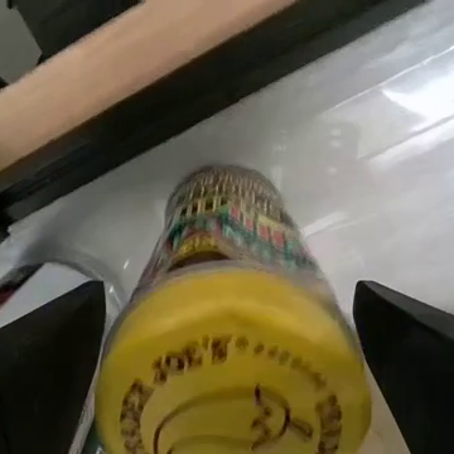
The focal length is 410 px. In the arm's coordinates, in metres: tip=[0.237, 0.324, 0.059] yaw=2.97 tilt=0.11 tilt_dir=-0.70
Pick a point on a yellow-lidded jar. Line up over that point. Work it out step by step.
Yellow-lidded jar: at (225, 314)
Spot straight below the gripper: (234, 302)
Gap right in the picture ~ -0.001 m
Gap up in the picture ~ 0.019 m, after correcting for the viewing angle (in raw pixels, the point is below the landing spot)
Picture right, in the arm's axes = (cos(yaw), sin(yaw)) = (cos(2.97), sin(2.97)) = (-0.985, 0.171)
Picture up, in the arm's axes = (-sin(yaw), cos(yaw)) = (-0.171, -0.985)
Move = gap right * picture right + gap up * picture up = -0.001 * (-0.985, 0.171) + 0.019 * (-0.171, -0.985) = (-0.002, -0.019) m
Goal = tip + move = (0.237, 0.324) + (-0.002, -0.019) = (0.235, 0.305) m
Length of the move = sqrt((-0.002)**2 + (-0.019)**2) = 0.019 m
Already lined up (within 0.02 m)? 0.019 < 0.02, so yes
